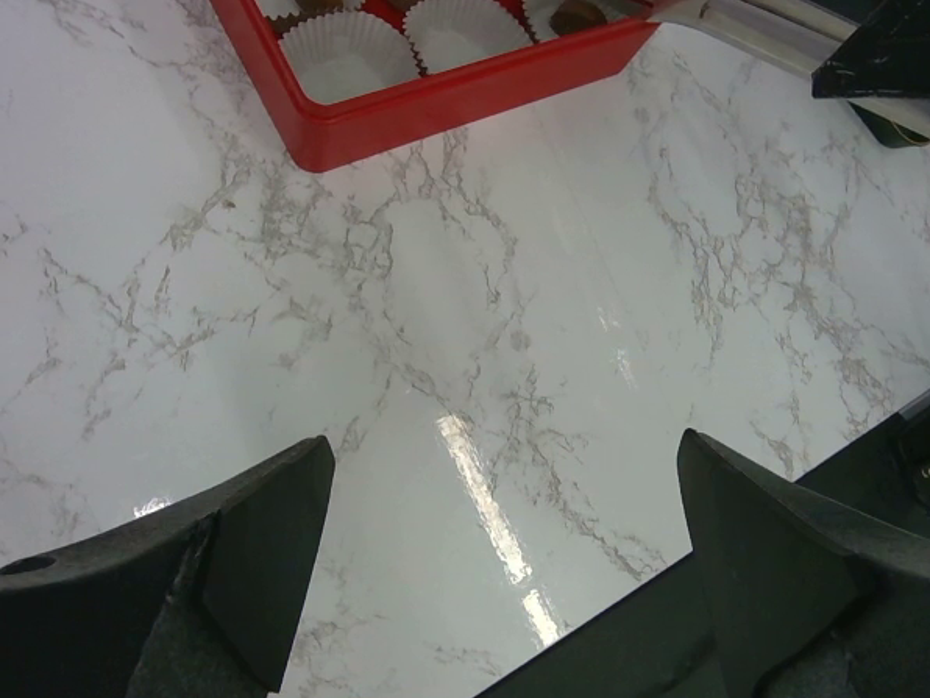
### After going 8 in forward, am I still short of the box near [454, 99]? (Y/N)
Y

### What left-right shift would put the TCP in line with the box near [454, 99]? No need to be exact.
Looks like 0.03 m to the left.

